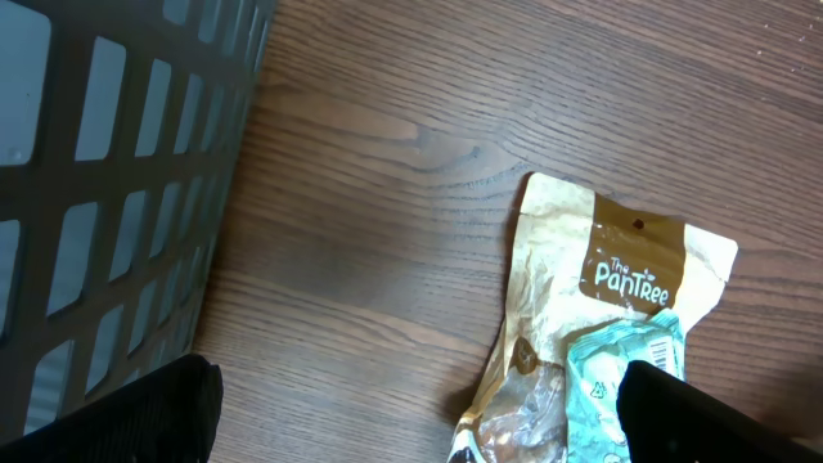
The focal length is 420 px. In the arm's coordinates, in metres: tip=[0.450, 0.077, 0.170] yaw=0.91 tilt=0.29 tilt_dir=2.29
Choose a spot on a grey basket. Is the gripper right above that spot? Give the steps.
Grey basket: at (104, 167)
Where the gripper would land: (397, 239)
Error right in the picture ≈ -0.080 m
Error up in the picture ≈ 0.047 m
Picture right, in the arm's axes = (cos(yaw), sin(yaw)) = (cos(0.91), sin(0.91)) = (0.614, 0.790)
Picture up, in the arm's axes = (-sin(yaw), cos(yaw)) = (-0.790, 0.614)
Move = error right × picture right + error up × picture up = -0.080 × (0.614, 0.790) + 0.047 × (-0.790, 0.614) = (-0.086, -0.034) m
New position = tip + move = (0.450, 0.077) + (-0.086, -0.034) = (0.364, 0.043) m
Length of the move = √((-0.086)² + (-0.034)²) = 0.092 m
Lined up (within 0.02 m)? 0.092 ≥ 0.02, so no
